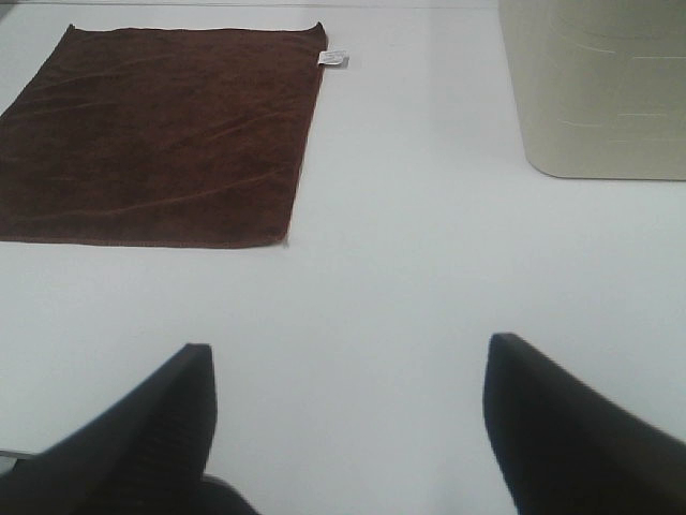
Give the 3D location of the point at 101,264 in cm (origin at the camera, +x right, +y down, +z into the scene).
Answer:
(-19.1, 2.0, 42.5)

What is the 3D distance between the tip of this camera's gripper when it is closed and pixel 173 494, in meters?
0.042

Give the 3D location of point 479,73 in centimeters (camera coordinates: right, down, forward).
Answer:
(14.5, -17.6, 57.2)

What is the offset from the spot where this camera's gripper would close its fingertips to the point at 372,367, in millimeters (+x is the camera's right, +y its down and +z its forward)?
(20, 57, 249)

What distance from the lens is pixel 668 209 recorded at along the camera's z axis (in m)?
0.448

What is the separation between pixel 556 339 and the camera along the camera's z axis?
376 millimetres

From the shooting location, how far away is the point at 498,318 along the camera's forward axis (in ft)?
1.281

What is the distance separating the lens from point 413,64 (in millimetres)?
585

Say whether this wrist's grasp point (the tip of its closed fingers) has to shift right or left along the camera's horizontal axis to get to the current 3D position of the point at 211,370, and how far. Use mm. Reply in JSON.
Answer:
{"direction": "left", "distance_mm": 29}

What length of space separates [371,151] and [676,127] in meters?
0.242

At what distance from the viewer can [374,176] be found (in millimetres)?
481

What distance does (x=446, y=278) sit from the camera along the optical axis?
1.356 feet

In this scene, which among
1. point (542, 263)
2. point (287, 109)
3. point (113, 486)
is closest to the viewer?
point (113, 486)

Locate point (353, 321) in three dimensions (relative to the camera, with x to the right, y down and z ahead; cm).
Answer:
(0.7, 6.0, 39.2)

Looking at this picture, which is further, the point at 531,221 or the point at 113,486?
the point at 531,221

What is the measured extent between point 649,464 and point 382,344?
12.35 inches

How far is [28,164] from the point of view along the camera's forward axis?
491mm

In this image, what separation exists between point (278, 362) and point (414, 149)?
24.0 cm

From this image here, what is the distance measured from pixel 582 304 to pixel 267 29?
1.510 feet

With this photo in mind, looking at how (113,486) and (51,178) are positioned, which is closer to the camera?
(113,486)

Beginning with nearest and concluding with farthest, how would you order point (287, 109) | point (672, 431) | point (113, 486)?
point (113, 486), point (672, 431), point (287, 109)

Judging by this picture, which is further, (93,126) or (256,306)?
(93,126)

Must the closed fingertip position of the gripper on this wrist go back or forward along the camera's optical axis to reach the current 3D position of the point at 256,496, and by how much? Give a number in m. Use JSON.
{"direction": "forward", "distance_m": 0.199}

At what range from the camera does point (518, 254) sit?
0.424 meters

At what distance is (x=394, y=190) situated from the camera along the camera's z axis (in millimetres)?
470

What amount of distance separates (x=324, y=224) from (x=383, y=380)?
14.3cm

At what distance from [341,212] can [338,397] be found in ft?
0.529
